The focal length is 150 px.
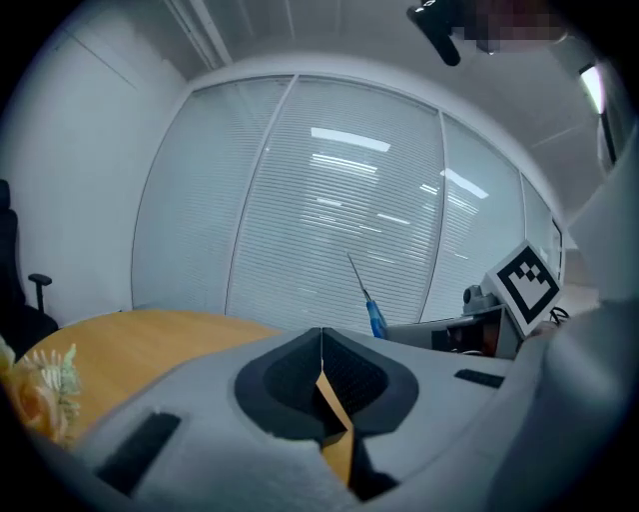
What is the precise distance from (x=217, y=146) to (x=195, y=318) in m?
1.00

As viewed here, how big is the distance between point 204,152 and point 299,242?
90.0cm

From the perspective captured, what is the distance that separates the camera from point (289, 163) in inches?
28.70

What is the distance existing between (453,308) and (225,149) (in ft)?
5.61

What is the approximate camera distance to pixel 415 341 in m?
0.11

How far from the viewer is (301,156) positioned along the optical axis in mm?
728

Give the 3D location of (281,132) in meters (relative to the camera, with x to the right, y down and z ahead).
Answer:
(-0.225, -0.722, 0.725)

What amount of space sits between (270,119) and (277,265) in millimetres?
884

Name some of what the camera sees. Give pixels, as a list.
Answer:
- scissors [369, 309]

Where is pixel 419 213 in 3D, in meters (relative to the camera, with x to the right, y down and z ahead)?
(0.550, -0.230, 0.721)

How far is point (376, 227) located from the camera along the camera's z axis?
2.391ft

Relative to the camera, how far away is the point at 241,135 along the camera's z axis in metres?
0.72

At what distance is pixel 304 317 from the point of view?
0.74 metres

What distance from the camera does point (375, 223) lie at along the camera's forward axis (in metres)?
0.73

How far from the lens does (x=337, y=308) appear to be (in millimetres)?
739
